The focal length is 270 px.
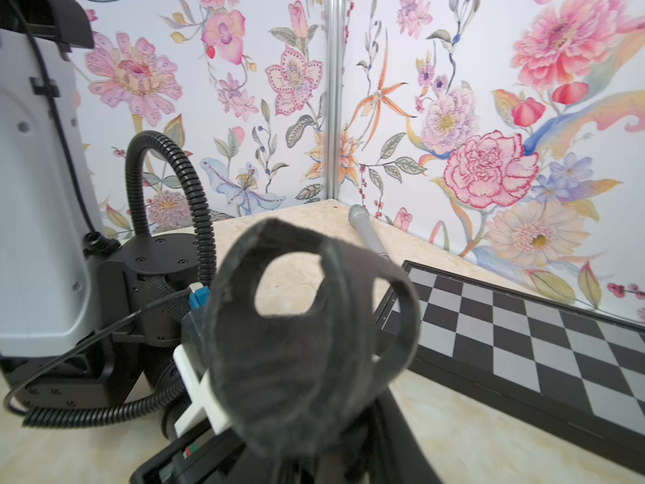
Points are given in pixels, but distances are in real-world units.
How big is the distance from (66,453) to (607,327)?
1.752 feet

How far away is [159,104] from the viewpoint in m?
0.553

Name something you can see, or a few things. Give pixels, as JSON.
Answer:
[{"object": "silver microphone", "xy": [366, 228]}]

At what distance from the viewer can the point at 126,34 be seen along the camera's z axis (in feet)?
1.626

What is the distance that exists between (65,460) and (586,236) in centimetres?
62.2

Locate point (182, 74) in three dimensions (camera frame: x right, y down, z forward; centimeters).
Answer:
(-28.8, -32.2, 55.5)

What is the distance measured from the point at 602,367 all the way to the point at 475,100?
39.6cm

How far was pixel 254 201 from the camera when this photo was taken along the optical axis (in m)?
0.721

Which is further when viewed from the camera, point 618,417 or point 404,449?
point 618,417

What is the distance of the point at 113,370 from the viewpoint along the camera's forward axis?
0.193m

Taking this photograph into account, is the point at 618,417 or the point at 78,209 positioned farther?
the point at 618,417

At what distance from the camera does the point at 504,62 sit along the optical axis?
40.9 cm

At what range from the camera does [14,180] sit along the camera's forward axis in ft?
0.484

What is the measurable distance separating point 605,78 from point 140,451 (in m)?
0.624

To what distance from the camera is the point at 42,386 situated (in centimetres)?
17.8

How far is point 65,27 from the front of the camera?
156mm

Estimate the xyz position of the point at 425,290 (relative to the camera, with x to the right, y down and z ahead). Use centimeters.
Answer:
(13.6, 5.9, 35.6)

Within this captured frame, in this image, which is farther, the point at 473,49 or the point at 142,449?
the point at 473,49
